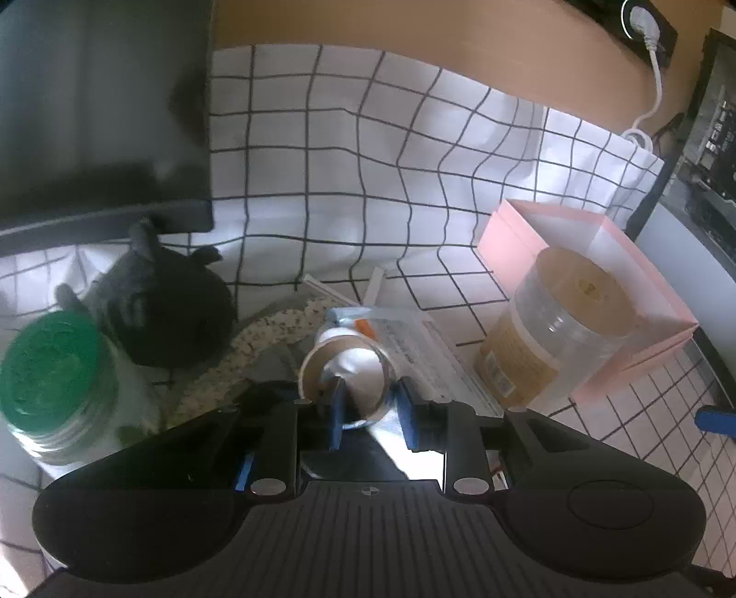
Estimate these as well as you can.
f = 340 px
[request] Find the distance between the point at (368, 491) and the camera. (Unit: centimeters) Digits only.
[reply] 6.1
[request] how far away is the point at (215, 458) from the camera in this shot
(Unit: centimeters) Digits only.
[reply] 6.7
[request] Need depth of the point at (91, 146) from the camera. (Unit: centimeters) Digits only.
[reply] 11.0
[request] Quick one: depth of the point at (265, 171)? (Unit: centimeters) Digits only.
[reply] 23.8
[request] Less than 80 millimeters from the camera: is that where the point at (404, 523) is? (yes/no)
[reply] yes
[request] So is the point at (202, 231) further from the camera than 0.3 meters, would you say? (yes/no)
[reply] no
